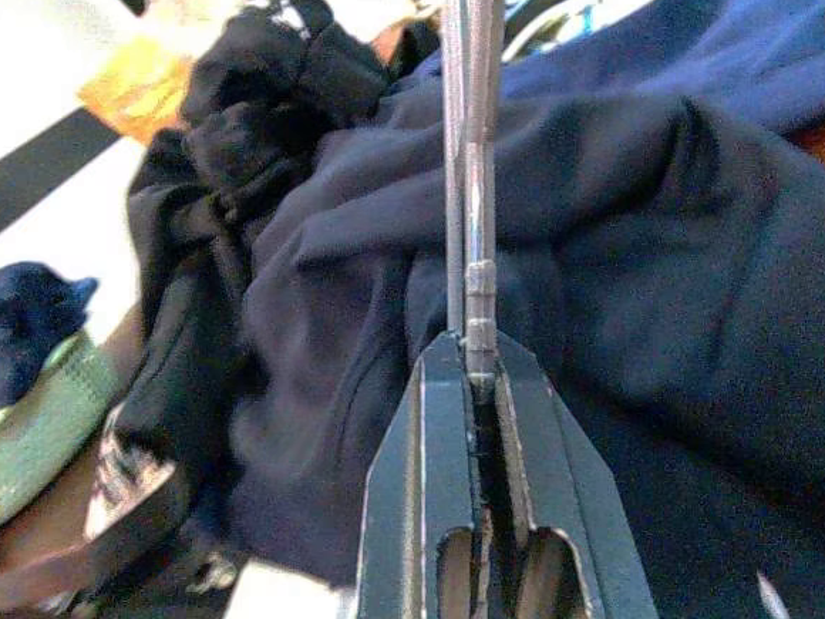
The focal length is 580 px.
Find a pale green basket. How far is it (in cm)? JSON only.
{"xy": [24, 441], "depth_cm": 49.5}
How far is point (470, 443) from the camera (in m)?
0.07
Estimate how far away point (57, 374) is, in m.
0.52
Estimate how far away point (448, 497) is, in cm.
6.8
